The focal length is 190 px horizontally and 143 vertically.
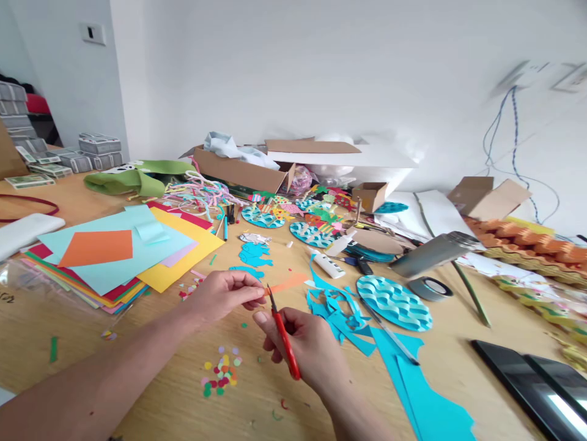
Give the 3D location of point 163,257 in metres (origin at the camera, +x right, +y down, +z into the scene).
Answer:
(-0.252, 0.100, 0.323)

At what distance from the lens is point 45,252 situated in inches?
8.75

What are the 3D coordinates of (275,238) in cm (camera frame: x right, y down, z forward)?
(-5.1, 6.6, 55.3)

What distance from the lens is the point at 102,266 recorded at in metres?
0.255

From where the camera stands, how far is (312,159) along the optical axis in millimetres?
725

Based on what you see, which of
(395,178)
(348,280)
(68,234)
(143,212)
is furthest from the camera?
(395,178)

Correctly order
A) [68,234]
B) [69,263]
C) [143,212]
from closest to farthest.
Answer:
[69,263], [68,234], [143,212]

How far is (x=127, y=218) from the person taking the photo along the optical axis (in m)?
0.366

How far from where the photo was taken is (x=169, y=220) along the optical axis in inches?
16.29

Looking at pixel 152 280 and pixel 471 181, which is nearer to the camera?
pixel 152 280

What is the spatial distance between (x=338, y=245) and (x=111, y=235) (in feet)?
1.801

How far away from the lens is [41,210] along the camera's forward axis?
0.929 ft

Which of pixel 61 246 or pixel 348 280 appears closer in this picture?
pixel 61 246

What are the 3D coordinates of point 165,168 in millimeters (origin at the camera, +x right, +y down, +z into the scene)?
(-397, -222, 520)

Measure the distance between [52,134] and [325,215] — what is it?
1.866m

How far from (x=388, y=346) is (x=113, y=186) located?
770 mm

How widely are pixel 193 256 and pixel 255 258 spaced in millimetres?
146

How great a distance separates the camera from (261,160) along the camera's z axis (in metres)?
0.618

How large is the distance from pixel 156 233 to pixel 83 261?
5.76 inches

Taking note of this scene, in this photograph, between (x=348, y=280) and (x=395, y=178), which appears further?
(x=395, y=178)

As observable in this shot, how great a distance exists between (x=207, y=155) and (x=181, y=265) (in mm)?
467

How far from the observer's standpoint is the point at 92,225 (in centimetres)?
31.3

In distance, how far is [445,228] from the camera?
990mm
